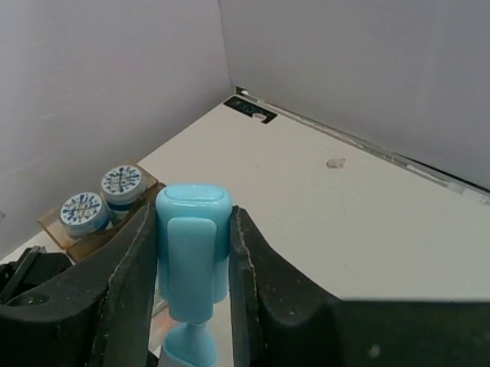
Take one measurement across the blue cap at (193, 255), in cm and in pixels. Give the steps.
Physical size ≈ 4.6 cm
Endpoints: (193, 185), (193, 322)
Size in pixels = 322 − 185 = 137 px
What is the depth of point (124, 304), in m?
0.09
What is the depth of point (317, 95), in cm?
77.9
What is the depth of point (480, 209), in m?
0.61
